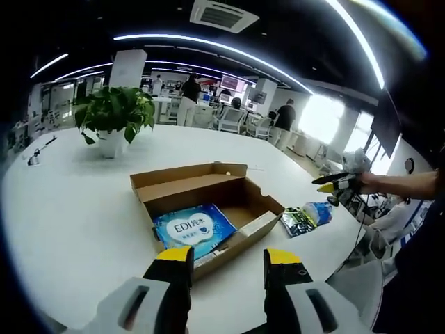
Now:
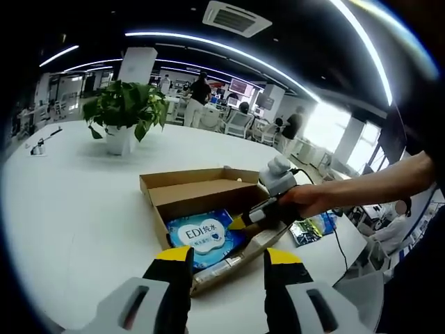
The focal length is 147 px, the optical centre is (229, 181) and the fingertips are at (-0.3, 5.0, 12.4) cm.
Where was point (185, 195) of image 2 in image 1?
[172, 191]
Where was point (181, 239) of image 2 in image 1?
[169, 233]
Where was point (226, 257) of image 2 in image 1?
[214, 249]
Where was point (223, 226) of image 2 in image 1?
[211, 219]
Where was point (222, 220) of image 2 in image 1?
[210, 213]
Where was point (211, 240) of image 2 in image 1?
[199, 233]
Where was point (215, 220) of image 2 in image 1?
[203, 214]
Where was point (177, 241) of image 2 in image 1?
[166, 235]
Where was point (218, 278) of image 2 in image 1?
[204, 270]
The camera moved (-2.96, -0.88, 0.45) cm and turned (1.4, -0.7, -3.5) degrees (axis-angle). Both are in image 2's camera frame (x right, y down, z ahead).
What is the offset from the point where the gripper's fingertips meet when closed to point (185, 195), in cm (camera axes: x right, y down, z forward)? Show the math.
Match in image 1: (172, 191)
Lens distortion: too large to triangulate
Estimated depth: about 30.1 cm
Right of the camera: about -9.4 cm
Down from the camera: about 3.1 cm
From the fingertips = (right, down, depth) - fingertips = (-9.4, 3.1, 30.1) - (-0.3, 5.0, 12.4) = (-9.1, -1.9, 17.7) cm
Between the fingers? no
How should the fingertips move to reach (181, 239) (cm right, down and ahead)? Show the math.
Match in image 1: (169, 233)
Lens distortion: too large to triangulate
Estimated depth: about 25.3 cm
Right of the camera: about -9.2 cm
Down from the camera: about 11.1 cm
From the fingertips = (right, down, depth) - fingertips = (-9.2, 11.1, 25.3) - (-0.3, 5.0, 12.4) = (-8.9, 6.1, 12.9) cm
Between the fingers? no
